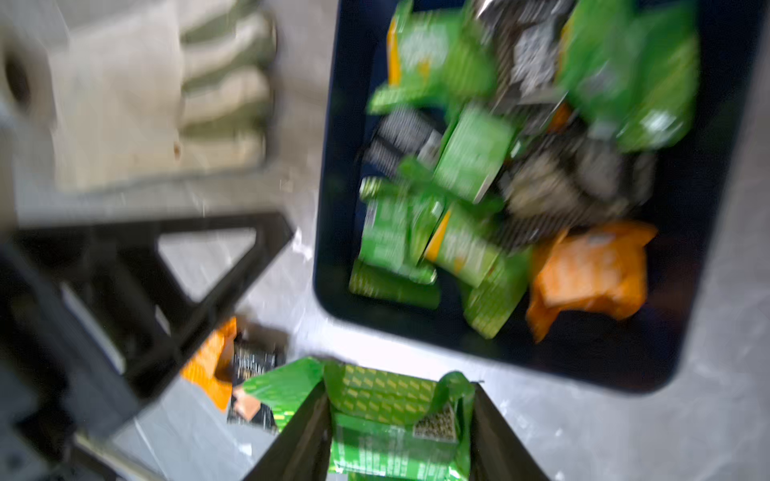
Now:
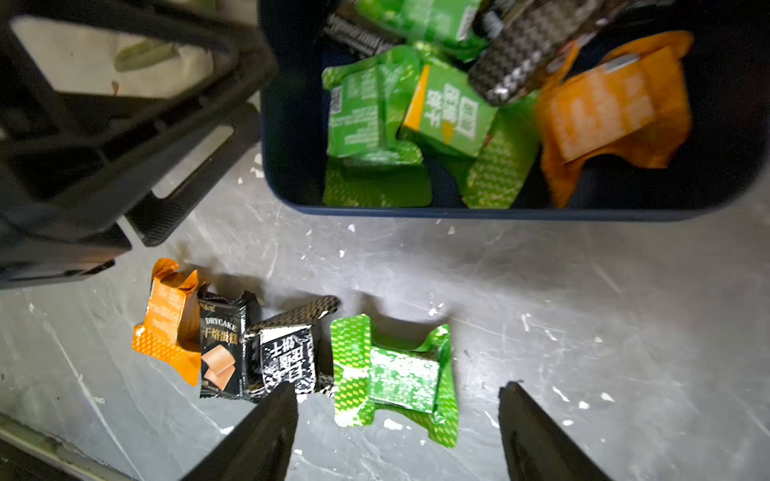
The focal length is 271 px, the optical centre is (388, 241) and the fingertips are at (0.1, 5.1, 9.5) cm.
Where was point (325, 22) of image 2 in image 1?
[368, 152]
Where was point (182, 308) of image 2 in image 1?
[220, 348]
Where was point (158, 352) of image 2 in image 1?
[194, 378]
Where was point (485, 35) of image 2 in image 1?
[499, 191]
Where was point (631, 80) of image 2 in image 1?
[606, 255]
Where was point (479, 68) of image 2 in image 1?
[489, 226]
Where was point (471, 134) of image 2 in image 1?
[476, 271]
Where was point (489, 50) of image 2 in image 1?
[499, 213]
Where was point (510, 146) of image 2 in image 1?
[505, 282]
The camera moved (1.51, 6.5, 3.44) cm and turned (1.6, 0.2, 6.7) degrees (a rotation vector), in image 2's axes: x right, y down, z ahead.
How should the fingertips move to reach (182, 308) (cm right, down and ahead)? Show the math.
Match in image 1: (220, 348)
Lens distortion: small
Without the rotation = (220, 348) rotated by (-1.6, -0.2, -6.7) degrees = (231, 376)
Shift in y = 376 − 308 = 68 px
Pixels from centre = 376 − 241 = 135 px
Depth = (focal length × move down − pixels from centre × move ahead) ÷ shift = (271 × 6.5 − 135 × 3.44) ÷ 68 = (1761.5 − 464.4) ÷ 68 = 1297.1 ÷ 68 = 19.1 cm
Right of the camera ≈ -14.6 cm
Down from the camera ≈ 4.4 cm
Offset = (right, down, depth) − fingertips = (-14.6, 4.4, 19.1) − (0.1, 5.1, 9.5) = (-14.7, -0.7, 9.6) cm
Between the fingers? no
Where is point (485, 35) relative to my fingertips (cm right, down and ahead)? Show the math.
Match in image 1: (499, 191)
Lens distortion: small
Without the rotation = (499, 191) rotated by (-1.6, -0.2, -6.7) degrees = (491, 186)
Shift in y = 186 − 35 = 151 px
Pixels from centre = 186 − 241 = -55 px
Depth = (focal length × move down − pixels from centre × move ahead) ÷ shift = (271 × 6.5 − (-55) × 3.44) ÷ 151 = (1761.5 − (-189.2)) ÷ 151 = 1950.7 ÷ 151 = 12.9 cm
Right of the camera ≈ 4.6 cm
Down from the camera ≈ -9.2 cm
Offset = (right, down, depth) − fingertips = (4.6, -9.2, 12.9) − (0.1, 5.1, 9.5) = (4.5, -14.3, 3.4) cm
Between the fingers? no
